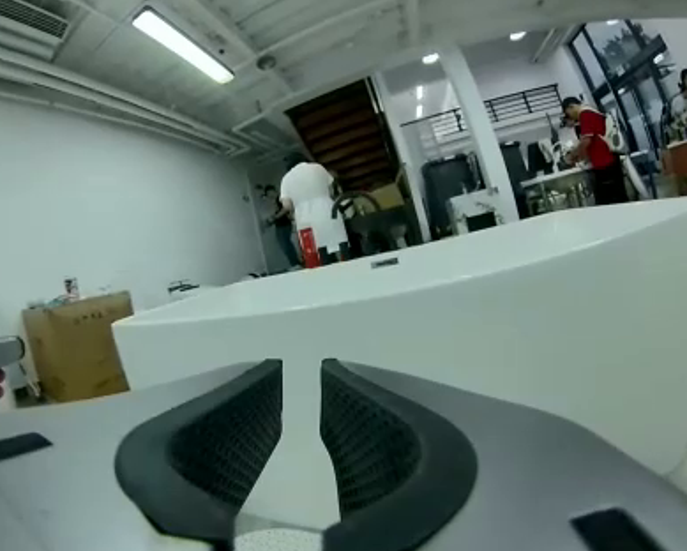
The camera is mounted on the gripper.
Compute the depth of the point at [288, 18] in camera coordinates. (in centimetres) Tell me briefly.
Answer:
The depth at the point at [288, 18] is 176 centimetres.
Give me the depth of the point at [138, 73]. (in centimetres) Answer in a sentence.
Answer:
Measured from the camera, the point at [138, 73] is 173 centimetres away.
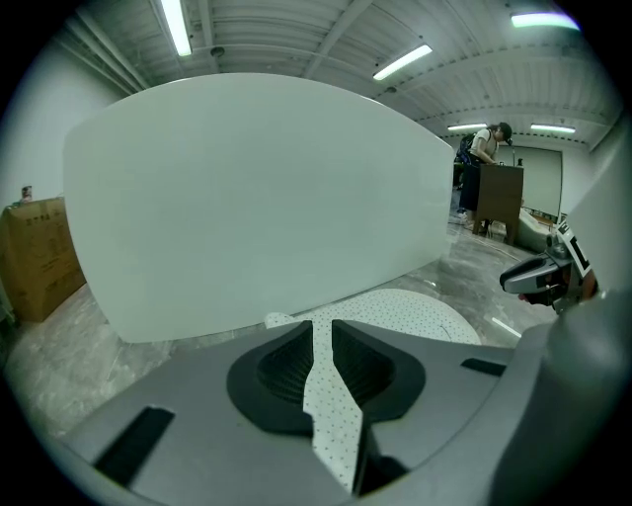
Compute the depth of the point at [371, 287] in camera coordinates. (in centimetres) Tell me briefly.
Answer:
The depth at the point at [371, 287] is 49 centimetres.
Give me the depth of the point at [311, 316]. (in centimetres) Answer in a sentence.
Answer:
Measured from the camera, the point at [311, 316] is 37 centimetres away.
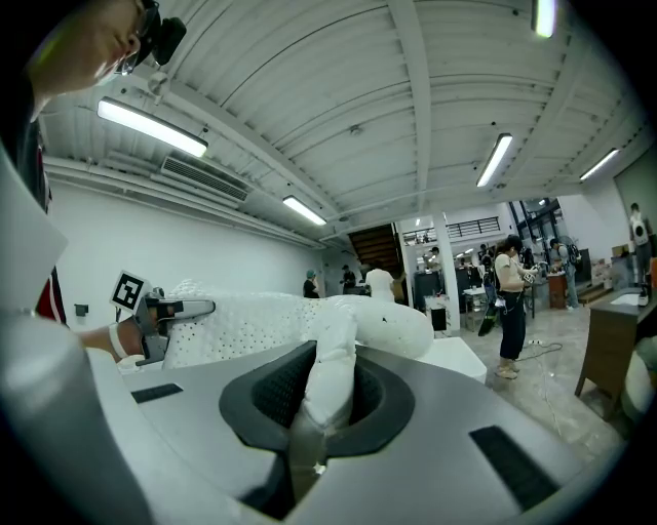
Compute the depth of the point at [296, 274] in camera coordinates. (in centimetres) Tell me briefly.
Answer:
The depth at the point at [296, 274] is 407 centimetres.
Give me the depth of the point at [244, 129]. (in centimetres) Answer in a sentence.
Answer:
Measured from the camera, the point at [244, 129] is 110 centimetres away.
